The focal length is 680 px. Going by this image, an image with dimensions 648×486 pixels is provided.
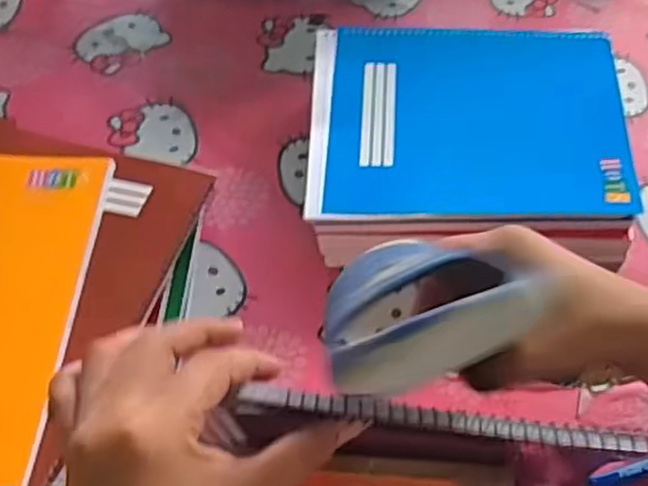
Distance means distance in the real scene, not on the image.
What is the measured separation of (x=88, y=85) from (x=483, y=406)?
0.482 metres

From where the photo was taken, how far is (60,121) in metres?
0.678

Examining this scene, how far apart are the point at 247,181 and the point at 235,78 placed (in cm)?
12.5

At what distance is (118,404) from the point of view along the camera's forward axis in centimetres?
27.5

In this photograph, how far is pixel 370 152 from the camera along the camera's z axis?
55.3 centimetres

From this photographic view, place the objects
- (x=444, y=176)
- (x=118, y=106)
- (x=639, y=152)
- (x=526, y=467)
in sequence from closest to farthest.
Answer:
(x=526, y=467) → (x=444, y=176) → (x=639, y=152) → (x=118, y=106)

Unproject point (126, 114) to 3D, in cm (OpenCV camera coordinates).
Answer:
(-17.7, -12.0, 67.7)

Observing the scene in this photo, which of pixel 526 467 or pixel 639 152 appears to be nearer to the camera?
pixel 526 467

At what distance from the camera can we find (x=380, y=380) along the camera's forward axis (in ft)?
0.831

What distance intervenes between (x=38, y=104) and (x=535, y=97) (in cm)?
46.0

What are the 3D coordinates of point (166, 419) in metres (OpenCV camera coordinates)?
(-0.056, 0.065, 0.262)

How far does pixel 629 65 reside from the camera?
648 mm

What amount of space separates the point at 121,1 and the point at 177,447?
615mm

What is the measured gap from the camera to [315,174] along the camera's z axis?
0.543 metres

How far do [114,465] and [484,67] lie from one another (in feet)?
1.503

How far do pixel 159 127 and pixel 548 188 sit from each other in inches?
14.27

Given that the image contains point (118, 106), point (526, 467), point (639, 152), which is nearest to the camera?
point (526, 467)

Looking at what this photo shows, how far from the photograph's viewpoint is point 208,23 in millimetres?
730

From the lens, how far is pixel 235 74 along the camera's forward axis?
2.262 feet

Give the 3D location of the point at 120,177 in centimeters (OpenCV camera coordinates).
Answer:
(-15.5, -5.1, 57.3)

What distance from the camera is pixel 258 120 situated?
0.658m

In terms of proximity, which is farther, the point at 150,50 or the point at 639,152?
the point at 150,50

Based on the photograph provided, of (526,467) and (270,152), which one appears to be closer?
(526,467)
